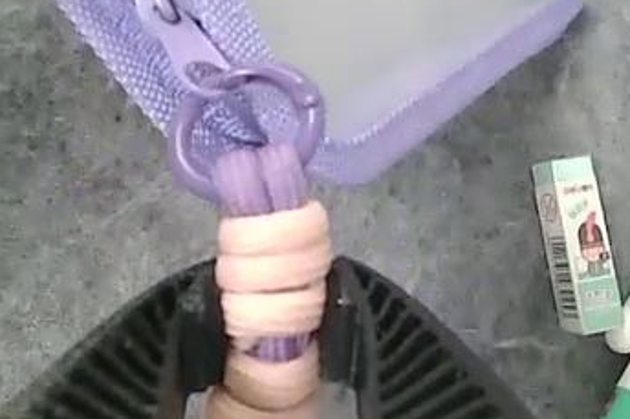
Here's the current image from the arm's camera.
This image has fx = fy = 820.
[request] how wide would u say the small eraser at pixel (577, 242) is
[A] 0.8 inches
[B] 2.3 inches
[C] 1.4 inches
[D] 3.7 inches
[reply] A
[request] Estimate the distance between the camera and the small eraser at pixel (577, 242).
[A] 22.6 inches
[B] 11.2 inches
[reply] B
[request] Longest side of the small eraser at pixel (577, 242) — how long?
[A] 2.4 inches
[B] 5.2 inches
[C] 24.8 inches
[D] 11.4 inches
[reply] A
